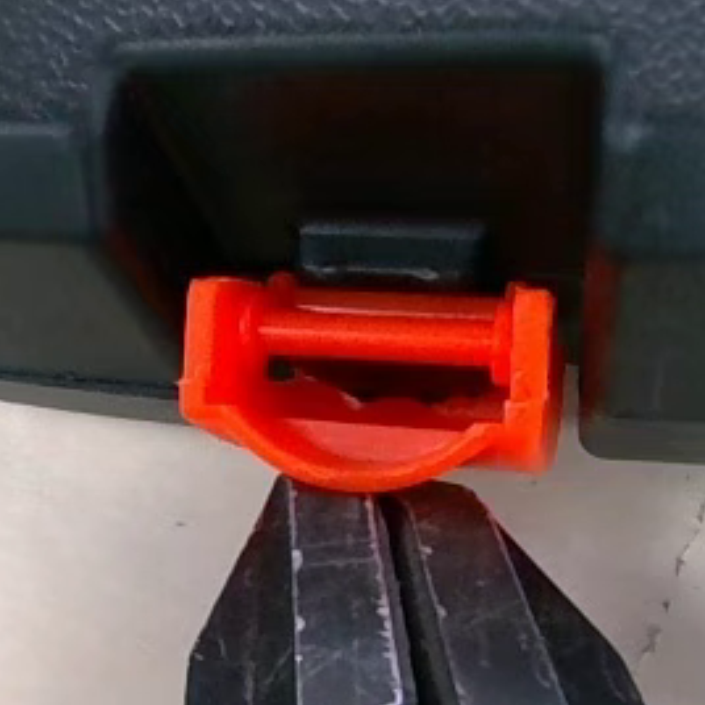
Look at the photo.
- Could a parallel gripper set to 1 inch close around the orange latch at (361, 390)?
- yes
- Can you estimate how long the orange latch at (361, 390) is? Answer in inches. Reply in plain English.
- I'd guess 1.1 inches.
